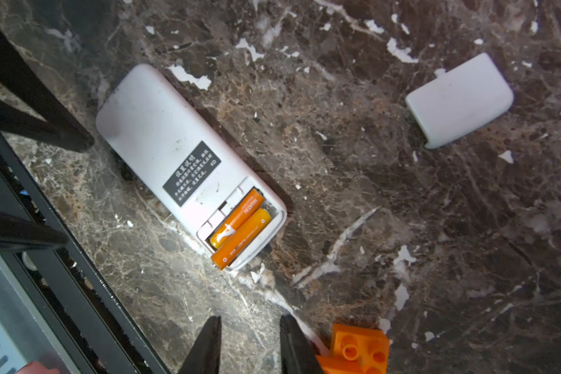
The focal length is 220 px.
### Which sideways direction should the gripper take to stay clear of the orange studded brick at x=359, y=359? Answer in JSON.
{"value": "left"}

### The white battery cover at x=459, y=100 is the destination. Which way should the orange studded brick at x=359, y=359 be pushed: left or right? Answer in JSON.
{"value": "right"}

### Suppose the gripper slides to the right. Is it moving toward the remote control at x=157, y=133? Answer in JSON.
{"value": false}

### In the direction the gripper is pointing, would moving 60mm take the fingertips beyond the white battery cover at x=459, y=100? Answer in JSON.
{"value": false}

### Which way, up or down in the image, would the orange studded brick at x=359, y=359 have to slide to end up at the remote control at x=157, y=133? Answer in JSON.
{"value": "up"}

